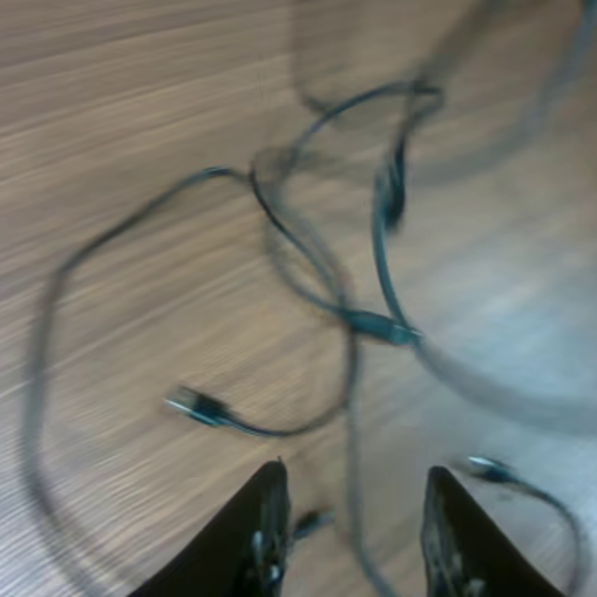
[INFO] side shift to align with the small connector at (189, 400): 3.7 in left
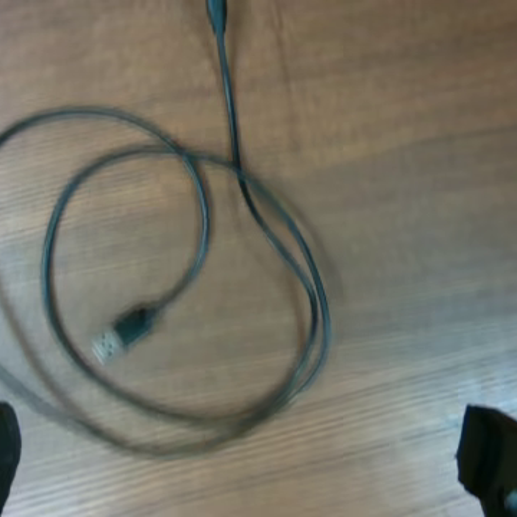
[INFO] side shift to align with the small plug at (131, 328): 2.4 in left
